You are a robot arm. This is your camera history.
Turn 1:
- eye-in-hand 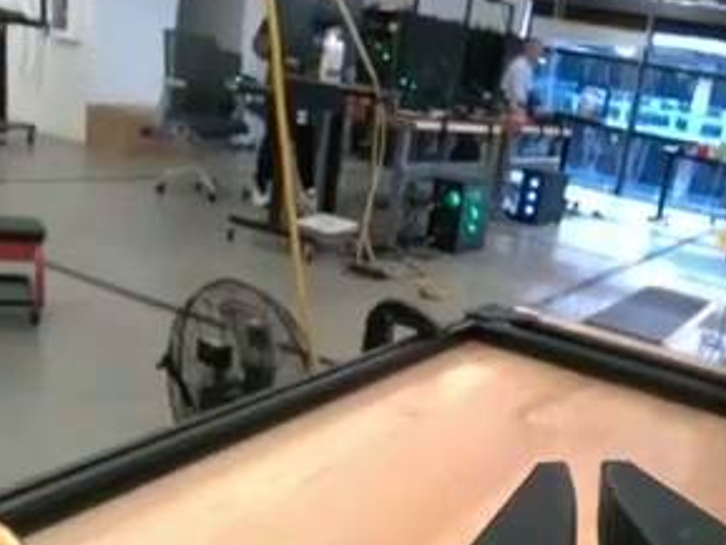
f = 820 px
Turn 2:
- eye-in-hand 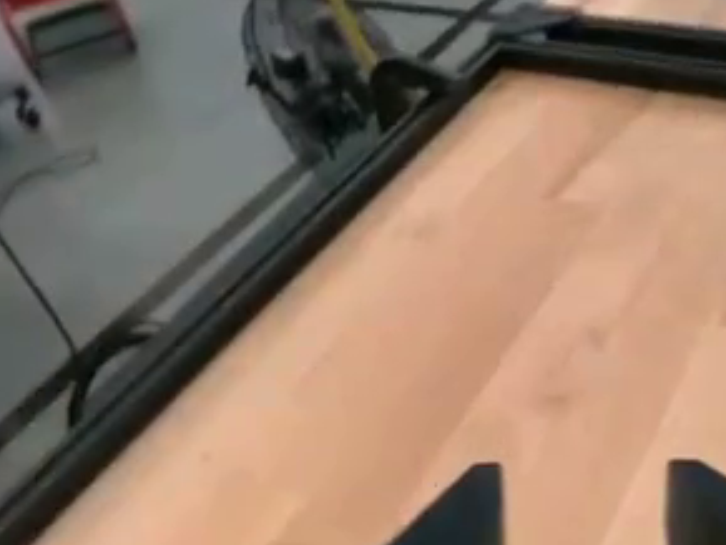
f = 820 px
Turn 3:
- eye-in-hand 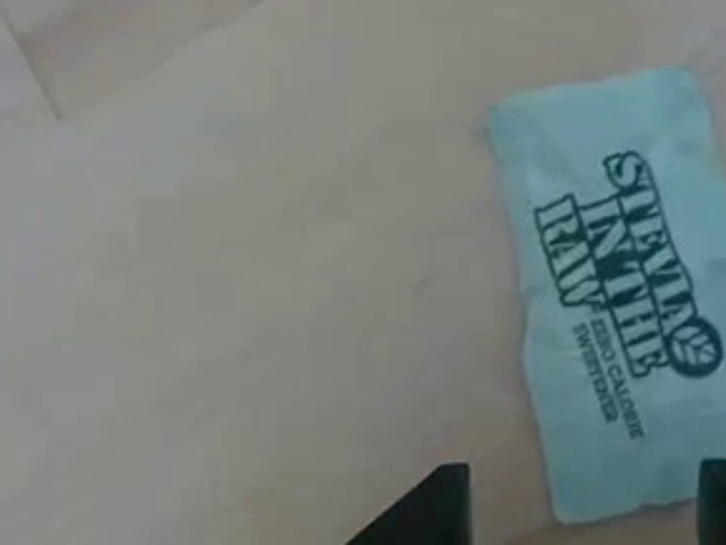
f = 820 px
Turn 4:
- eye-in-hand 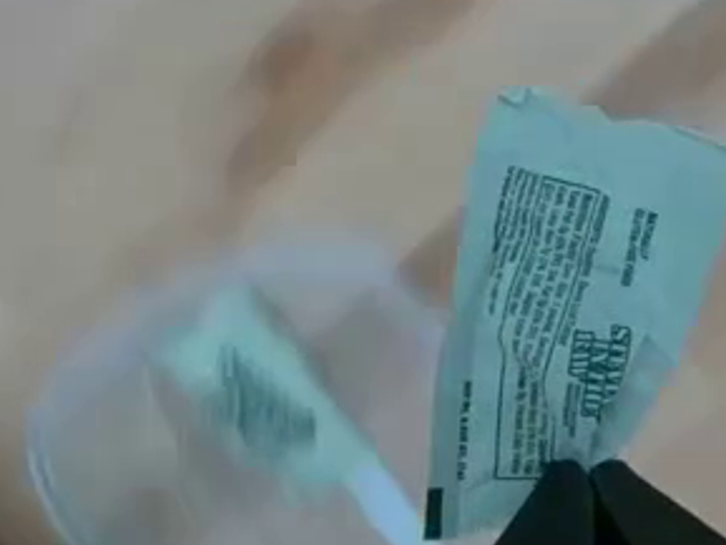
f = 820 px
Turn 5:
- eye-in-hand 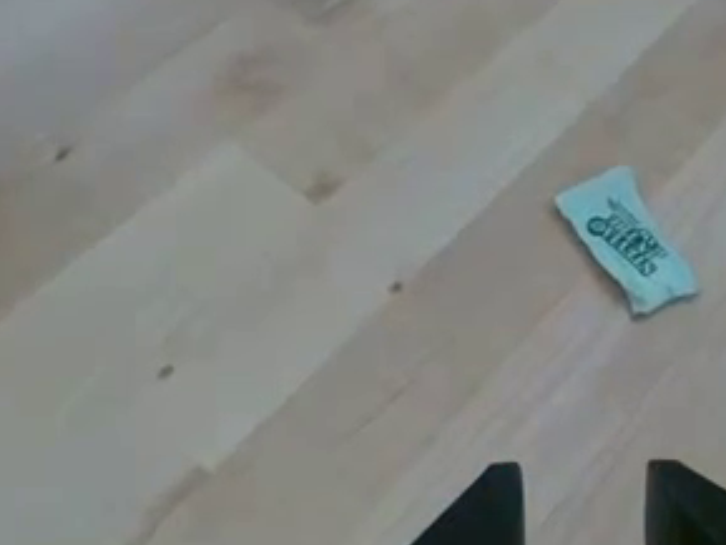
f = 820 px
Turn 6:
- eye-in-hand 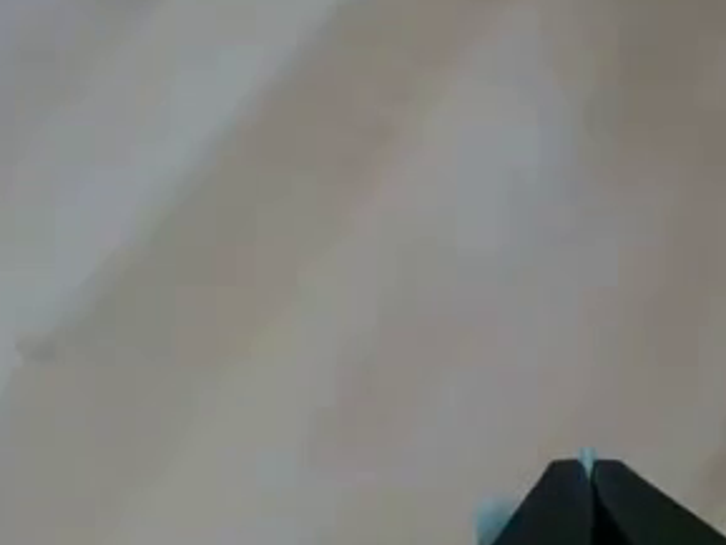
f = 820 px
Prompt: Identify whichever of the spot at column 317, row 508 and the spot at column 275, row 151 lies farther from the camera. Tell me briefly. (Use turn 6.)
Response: I think the spot at column 275, row 151.

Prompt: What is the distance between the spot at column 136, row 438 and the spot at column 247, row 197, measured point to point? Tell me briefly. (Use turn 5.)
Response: I get 0.3 feet.

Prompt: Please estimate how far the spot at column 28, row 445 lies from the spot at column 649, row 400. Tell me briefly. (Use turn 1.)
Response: That's roughly 7.2 feet.

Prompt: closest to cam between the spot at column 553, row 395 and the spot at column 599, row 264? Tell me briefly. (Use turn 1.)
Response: The spot at column 553, row 395 sits closer.

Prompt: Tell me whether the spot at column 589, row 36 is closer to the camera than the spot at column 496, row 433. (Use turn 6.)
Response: no

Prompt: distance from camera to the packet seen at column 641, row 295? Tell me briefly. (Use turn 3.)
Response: 0.4 feet from the camera.

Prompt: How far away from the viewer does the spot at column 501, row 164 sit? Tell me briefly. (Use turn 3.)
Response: 0.4 feet from the camera.

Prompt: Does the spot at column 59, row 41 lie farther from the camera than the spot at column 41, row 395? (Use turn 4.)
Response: no

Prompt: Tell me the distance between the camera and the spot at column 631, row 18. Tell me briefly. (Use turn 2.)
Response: 2.3 feet from the camera.

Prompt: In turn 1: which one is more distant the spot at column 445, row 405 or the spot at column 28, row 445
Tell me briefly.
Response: The spot at column 28, row 445 sits farther back.

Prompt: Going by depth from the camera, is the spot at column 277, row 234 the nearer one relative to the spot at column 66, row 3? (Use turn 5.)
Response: yes

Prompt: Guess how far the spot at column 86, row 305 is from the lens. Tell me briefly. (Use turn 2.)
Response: 7.3 feet.

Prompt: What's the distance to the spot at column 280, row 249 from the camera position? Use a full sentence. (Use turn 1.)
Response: The camera is 15.9 feet from the spot at column 280, row 249.

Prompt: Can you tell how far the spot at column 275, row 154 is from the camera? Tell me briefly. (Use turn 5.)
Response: The spot at column 275, row 154 sits about 1.1 feet away.

